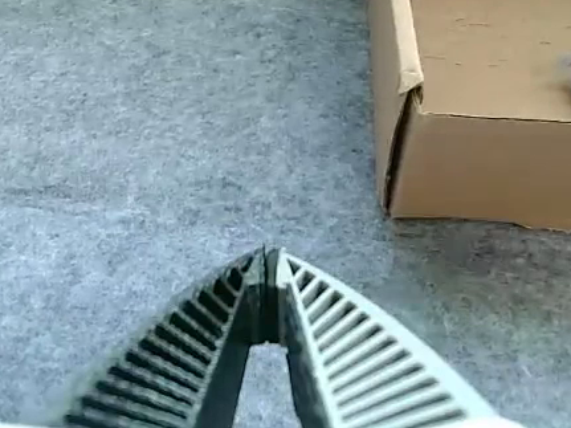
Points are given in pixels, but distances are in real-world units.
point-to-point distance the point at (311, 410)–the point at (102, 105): 7.4in
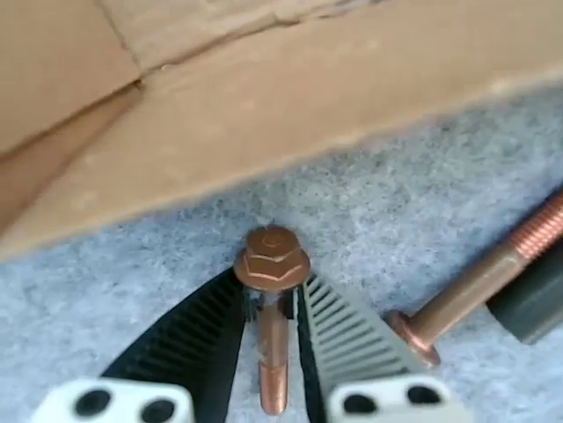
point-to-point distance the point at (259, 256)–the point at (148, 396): 1.5in
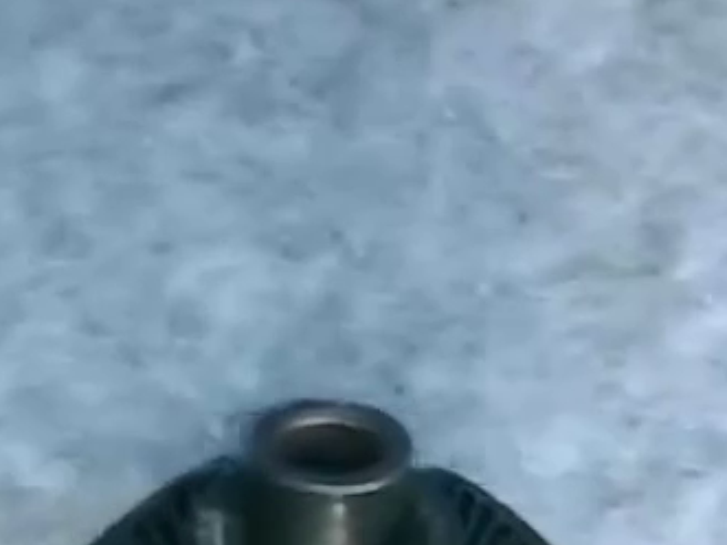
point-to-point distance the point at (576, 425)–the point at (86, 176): 2.4in
